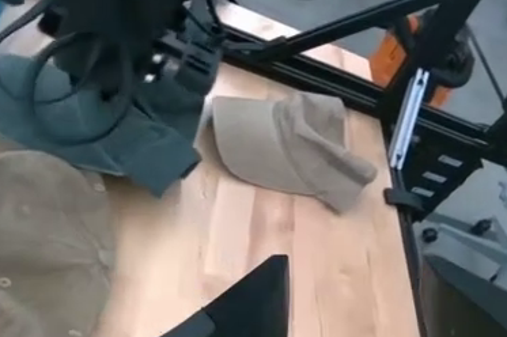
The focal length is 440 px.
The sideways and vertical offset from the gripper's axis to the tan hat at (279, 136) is 0.057 m left and 0.051 m down.
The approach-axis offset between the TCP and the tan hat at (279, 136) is 0.422 m.
